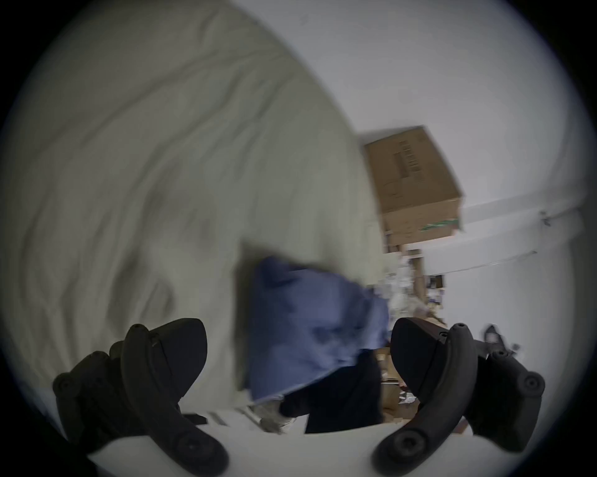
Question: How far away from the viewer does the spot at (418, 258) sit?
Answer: approx. 160.7 cm

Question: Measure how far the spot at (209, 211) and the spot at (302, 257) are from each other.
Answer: approx. 13.9 cm

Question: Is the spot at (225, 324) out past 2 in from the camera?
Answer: yes

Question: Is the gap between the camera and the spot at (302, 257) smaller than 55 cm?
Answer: yes

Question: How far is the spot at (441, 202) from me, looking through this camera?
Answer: approx. 69.4 cm

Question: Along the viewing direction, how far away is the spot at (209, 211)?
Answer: approx. 14.0 cm

